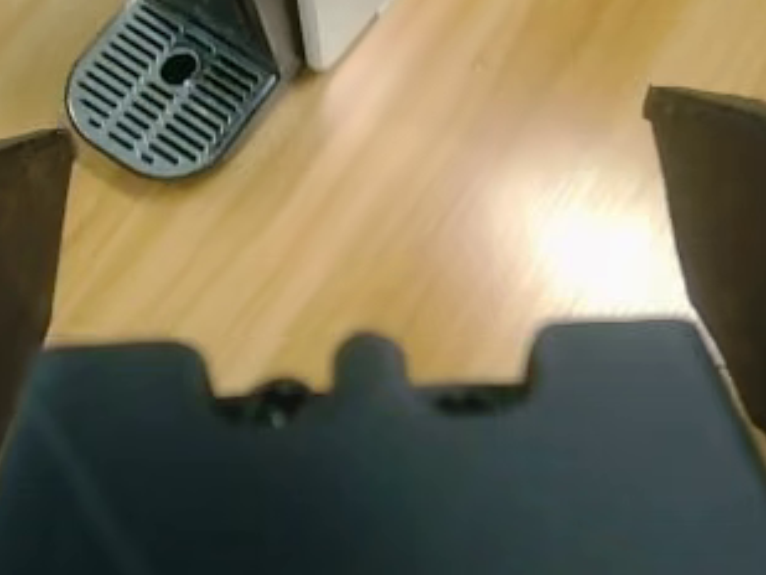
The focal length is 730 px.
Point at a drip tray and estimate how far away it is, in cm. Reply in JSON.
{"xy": [162, 95], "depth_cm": 34.5}
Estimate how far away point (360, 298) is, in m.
0.345
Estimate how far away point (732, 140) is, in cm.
9.7
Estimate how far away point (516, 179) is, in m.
0.361
